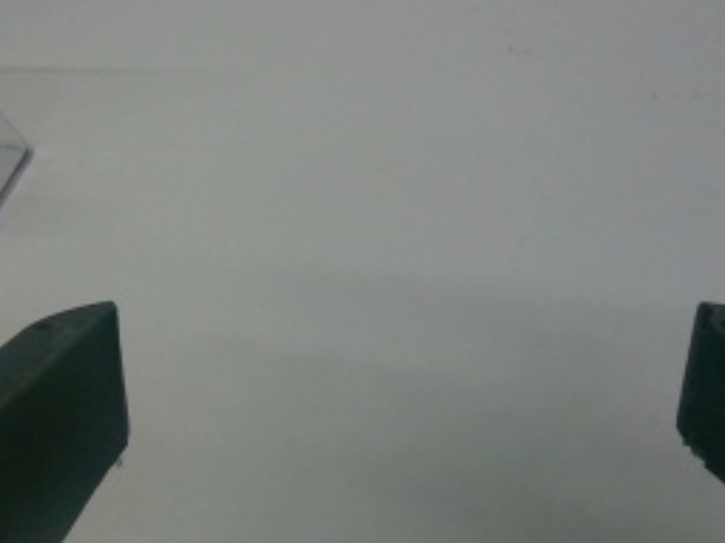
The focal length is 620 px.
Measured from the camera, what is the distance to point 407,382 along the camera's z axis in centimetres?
16.5

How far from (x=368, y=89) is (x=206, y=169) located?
0.216 feet

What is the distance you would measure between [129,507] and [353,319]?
79 millimetres

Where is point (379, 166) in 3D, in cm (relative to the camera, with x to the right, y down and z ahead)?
(0.6, -3.5, 20.8)

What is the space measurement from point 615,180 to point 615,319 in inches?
1.86

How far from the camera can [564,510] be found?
0.464 feet

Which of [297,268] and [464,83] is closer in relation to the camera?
[297,268]

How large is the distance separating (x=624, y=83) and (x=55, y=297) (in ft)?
0.662

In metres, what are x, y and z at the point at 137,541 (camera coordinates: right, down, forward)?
(-0.058, 0.070, 0.155)

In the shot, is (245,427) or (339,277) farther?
(339,277)

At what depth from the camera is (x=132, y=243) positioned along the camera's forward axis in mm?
211

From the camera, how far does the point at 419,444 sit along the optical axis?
0.155 meters

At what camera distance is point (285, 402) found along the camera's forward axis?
16.8 cm

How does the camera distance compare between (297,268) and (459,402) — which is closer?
(459,402)

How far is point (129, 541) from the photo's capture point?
155 mm

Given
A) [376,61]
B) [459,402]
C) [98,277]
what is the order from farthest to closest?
[376,61], [98,277], [459,402]

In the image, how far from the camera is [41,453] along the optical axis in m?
0.072

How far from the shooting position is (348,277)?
18.6 centimetres

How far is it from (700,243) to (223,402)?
13.9 cm

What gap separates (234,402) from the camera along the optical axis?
17.1 cm

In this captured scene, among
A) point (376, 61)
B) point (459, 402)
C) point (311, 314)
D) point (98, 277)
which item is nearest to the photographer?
point (459, 402)

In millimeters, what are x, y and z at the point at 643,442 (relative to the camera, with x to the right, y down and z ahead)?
(66, 40, 146)
